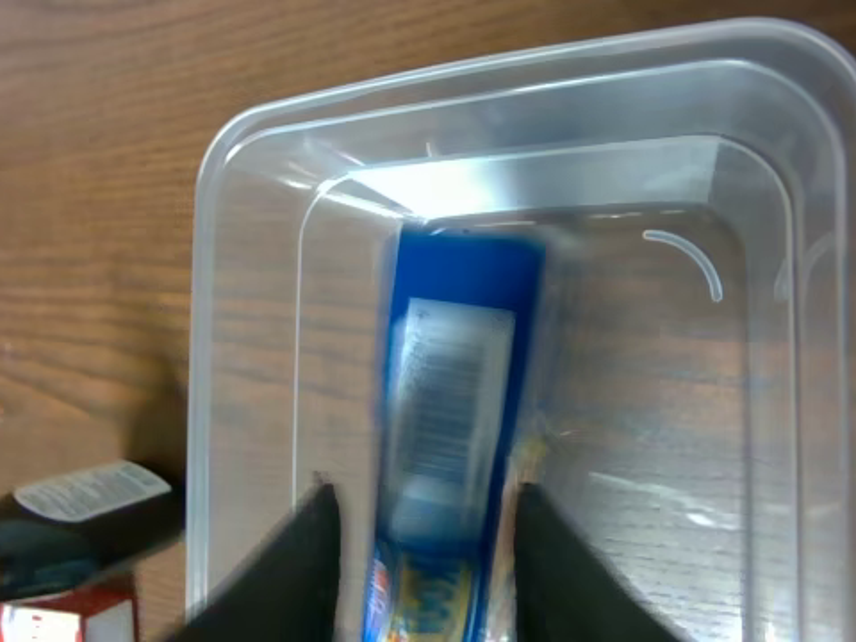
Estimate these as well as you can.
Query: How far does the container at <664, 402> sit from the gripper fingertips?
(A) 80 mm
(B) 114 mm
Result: (B)
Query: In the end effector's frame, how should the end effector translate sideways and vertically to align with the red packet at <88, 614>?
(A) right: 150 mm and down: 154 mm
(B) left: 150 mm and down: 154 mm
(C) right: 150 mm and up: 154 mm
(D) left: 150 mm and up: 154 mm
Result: (B)
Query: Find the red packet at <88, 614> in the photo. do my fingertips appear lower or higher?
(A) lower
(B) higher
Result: (B)
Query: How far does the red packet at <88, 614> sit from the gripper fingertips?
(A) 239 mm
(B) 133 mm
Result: (A)
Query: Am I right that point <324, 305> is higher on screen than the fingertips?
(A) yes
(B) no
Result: (A)
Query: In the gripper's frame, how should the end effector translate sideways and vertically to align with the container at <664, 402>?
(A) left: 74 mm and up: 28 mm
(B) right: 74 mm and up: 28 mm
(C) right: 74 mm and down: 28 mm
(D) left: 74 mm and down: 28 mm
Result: (C)
